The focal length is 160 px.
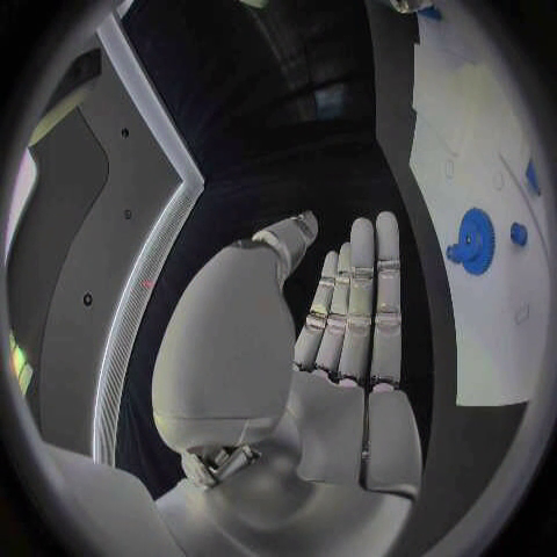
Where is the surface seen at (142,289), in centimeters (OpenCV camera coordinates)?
(-124.6, 7.5, 109.0)

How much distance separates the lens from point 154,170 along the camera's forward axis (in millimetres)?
1193

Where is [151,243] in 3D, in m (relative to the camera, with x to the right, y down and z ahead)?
(-1.202, -0.269, 1.158)

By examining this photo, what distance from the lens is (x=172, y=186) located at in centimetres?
131.0

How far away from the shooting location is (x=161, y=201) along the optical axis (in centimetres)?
124.9

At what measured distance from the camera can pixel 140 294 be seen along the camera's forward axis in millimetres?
1081

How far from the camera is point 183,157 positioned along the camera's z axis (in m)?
1.35

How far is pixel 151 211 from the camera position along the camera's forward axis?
1.19 m

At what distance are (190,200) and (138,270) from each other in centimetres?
74.9

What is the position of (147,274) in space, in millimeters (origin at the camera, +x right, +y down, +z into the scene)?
(-1205, -34, 1129)

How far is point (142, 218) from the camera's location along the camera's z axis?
1126 millimetres

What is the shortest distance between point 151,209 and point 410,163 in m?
1.86

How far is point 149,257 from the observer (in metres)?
1.14

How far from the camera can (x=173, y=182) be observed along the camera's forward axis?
131.8 centimetres
